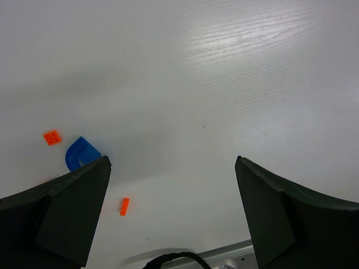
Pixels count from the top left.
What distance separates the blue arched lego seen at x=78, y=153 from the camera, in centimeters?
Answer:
That's 27 centimeters.
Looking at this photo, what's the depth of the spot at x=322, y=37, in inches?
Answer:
The spot at x=322, y=37 sits about 11 inches away.
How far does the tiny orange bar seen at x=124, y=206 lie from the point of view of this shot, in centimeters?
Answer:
31 centimeters or so.
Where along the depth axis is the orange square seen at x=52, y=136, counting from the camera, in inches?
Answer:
I'd say 11 inches.
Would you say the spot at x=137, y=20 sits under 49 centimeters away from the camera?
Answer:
Yes.
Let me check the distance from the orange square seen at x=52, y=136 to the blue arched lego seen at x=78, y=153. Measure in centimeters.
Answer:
My estimate is 4 centimeters.
